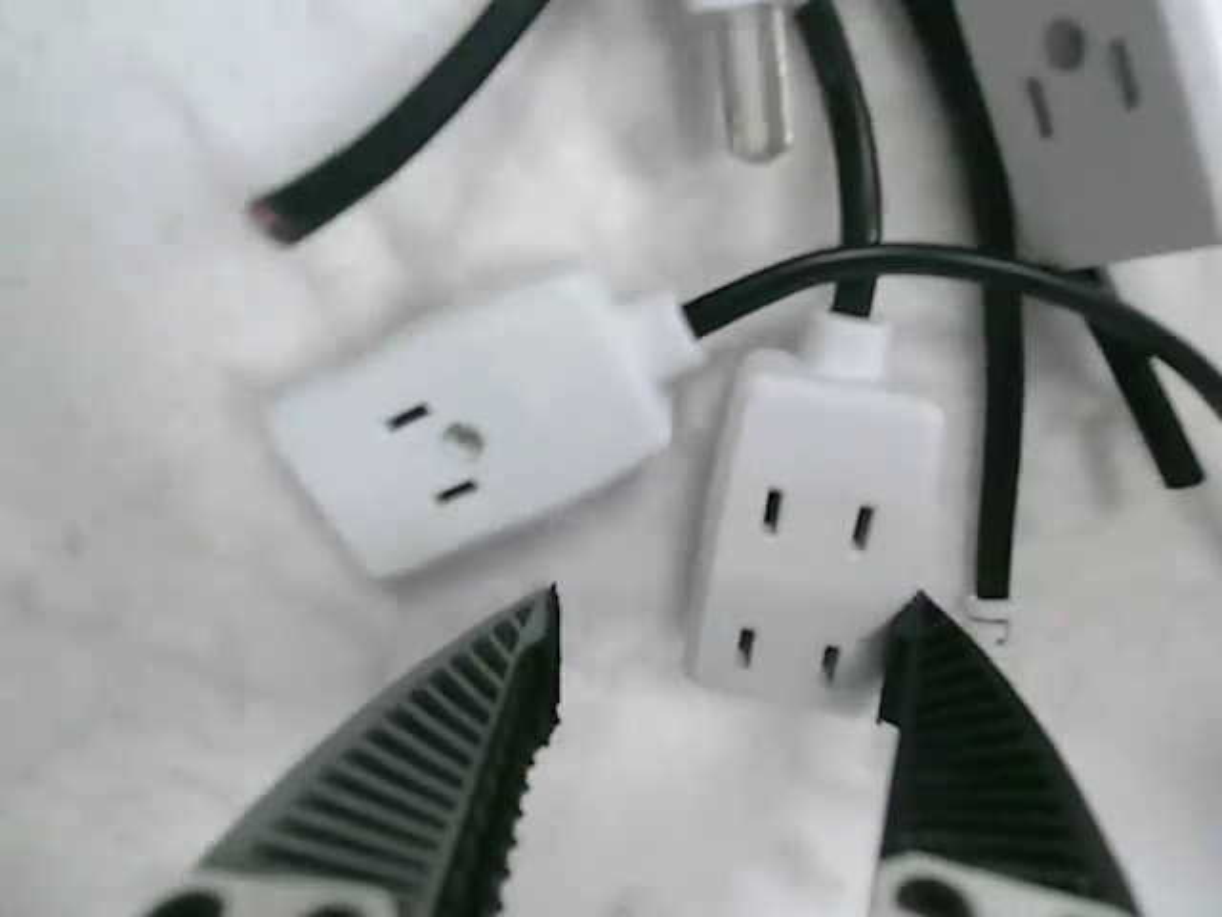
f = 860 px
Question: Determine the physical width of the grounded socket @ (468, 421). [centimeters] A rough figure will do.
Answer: 3 cm

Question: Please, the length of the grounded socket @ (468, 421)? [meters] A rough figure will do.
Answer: 0.06 m

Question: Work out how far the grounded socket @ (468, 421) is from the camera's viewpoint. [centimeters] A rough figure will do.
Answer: 12 cm

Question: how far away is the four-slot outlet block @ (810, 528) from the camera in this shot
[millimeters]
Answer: 123 mm

